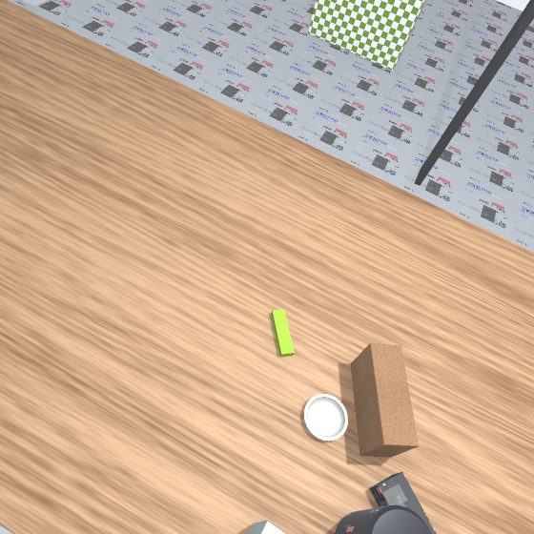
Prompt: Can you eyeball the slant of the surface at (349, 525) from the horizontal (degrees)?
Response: 90

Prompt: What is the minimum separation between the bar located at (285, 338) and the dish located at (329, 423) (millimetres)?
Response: 66

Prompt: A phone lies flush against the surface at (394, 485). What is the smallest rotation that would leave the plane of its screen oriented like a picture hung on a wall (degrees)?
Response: 90

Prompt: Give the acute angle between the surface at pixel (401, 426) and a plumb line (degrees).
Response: 90

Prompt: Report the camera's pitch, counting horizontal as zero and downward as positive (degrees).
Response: 55

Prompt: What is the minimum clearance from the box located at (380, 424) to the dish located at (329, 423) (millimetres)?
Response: 15

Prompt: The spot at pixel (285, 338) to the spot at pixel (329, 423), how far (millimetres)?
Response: 130

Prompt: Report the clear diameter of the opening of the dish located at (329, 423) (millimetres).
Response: 53

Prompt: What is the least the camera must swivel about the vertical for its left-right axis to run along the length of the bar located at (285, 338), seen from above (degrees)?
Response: 79

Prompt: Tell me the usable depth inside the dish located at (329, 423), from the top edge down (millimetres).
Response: 8

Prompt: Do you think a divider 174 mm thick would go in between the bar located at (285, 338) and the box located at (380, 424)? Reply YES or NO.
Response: NO

